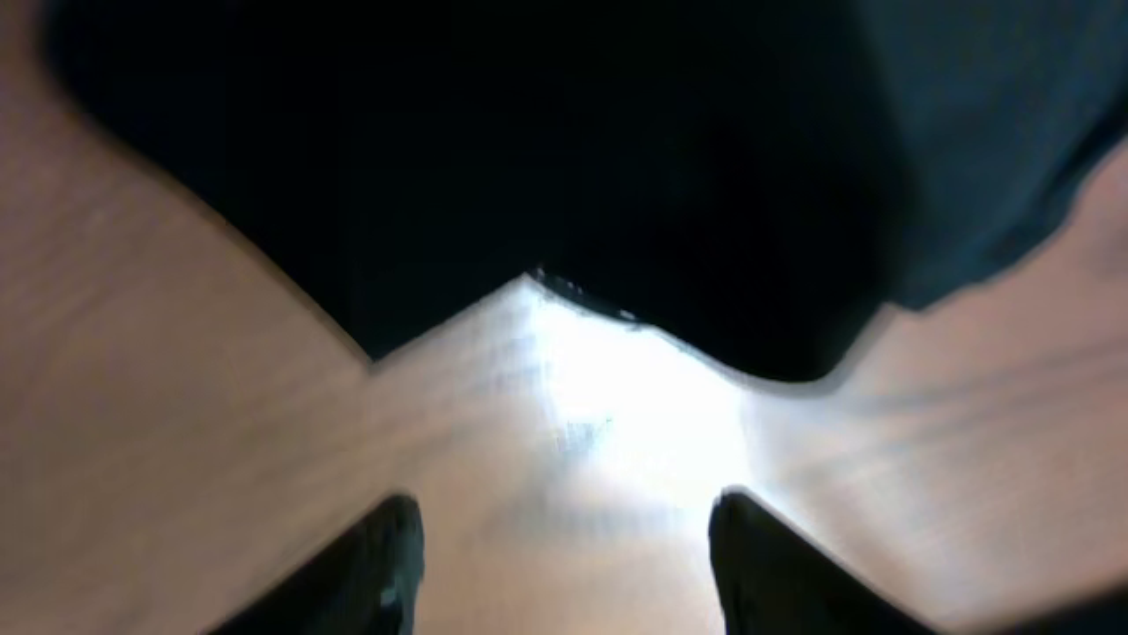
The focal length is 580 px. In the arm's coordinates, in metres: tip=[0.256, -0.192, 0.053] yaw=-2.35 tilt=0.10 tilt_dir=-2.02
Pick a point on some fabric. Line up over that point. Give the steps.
Fabric: at (765, 166)
Going straight down, the gripper lands at: (541, 348)
Offset right in the picture ~ 0.052 m
Offset up in the picture ~ 0.048 m
Picture right, in the arm's axes = (cos(yaw), sin(yaw)) = (cos(-2.35), sin(-2.35)) = (-0.703, -0.711)
Picture up, in the arm's axes = (-sin(yaw), cos(yaw)) = (0.711, -0.703)
Move = offset right * picture right + offset up * picture up = 0.052 * (-0.703, -0.711) + 0.048 * (0.711, -0.703) = (-0.002, -0.071) m
Target = tip + move = (0.256, -0.192) + (-0.002, -0.071) = (0.254, -0.263) m
Length of the move = sqrt((-0.002)**2 + (-0.071)**2) = 0.071 m
Lined up already (within 0.02 m)? 0.071 >= 0.02, so no
